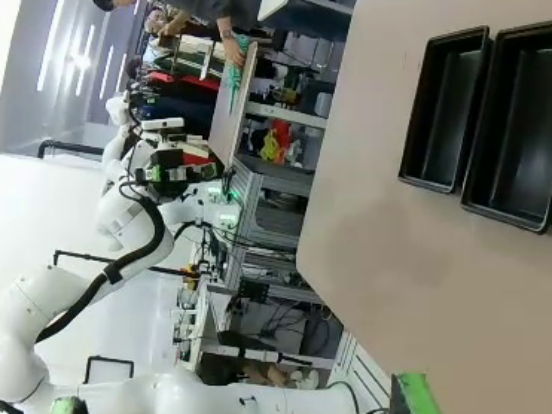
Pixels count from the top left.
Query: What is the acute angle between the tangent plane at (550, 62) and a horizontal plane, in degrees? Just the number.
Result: 0
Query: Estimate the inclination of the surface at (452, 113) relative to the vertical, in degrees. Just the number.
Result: 89
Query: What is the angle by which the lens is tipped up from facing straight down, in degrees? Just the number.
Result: 76
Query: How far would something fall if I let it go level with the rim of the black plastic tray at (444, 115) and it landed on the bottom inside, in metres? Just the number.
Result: 0.03
